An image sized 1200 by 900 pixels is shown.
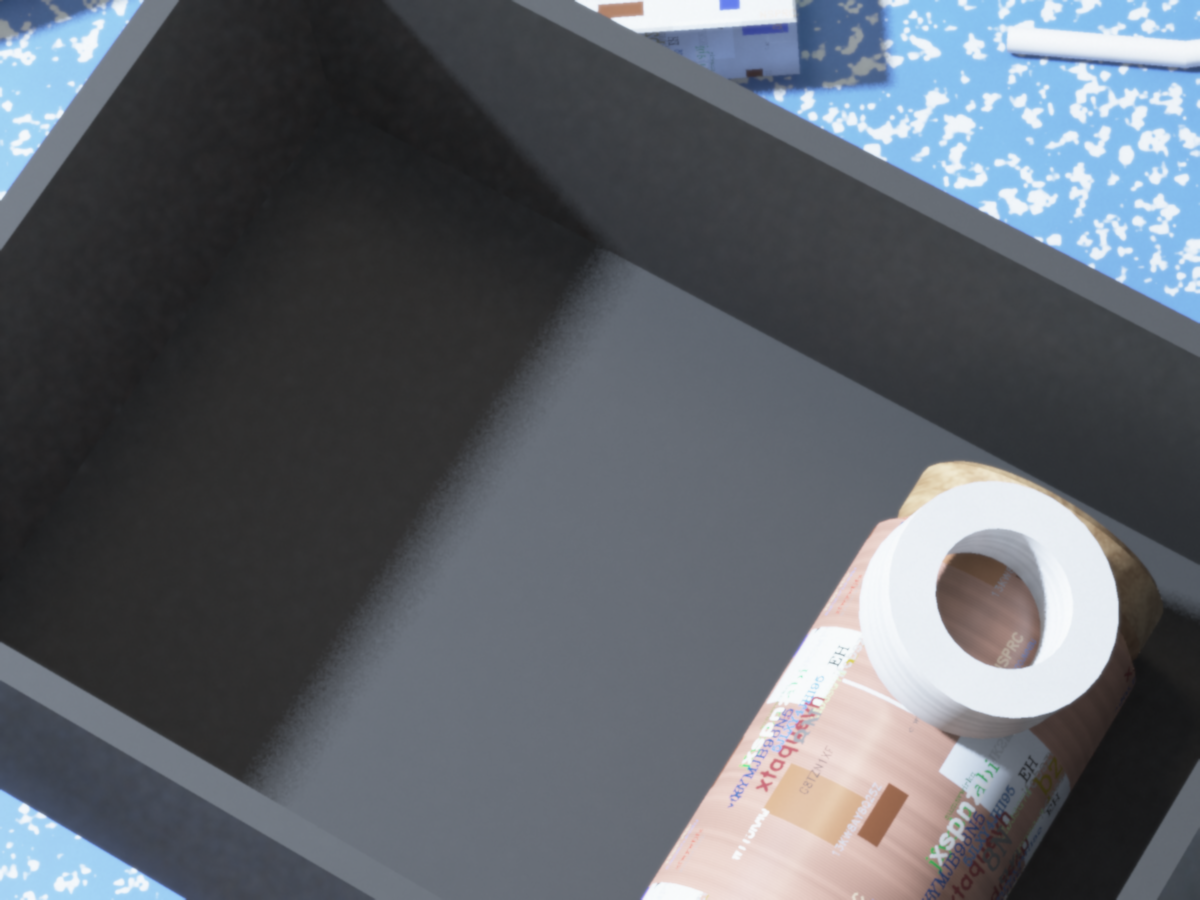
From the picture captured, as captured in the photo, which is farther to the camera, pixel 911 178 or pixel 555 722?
pixel 555 722

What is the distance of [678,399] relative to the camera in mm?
1105

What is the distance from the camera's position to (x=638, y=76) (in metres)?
1.014

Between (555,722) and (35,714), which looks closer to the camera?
(35,714)

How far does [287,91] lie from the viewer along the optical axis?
1111mm

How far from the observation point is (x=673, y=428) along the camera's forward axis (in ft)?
3.616

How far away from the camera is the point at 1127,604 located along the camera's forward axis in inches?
40.20

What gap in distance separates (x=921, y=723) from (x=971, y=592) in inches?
1.29

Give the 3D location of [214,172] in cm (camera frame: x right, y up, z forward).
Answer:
(-9.3, 6.7, 109.4)

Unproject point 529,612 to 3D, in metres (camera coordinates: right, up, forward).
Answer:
(-0.017, -0.039, 1.087)

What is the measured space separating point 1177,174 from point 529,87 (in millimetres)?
173

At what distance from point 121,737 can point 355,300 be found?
7.70 inches

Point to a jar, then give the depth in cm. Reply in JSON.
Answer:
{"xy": [891, 774], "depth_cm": 99.2}

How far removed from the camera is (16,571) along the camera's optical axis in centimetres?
110.0

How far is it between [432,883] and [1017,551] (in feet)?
0.548

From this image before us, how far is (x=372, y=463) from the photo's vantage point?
1104 millimetres

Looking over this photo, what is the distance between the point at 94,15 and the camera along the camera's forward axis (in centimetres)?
116.0
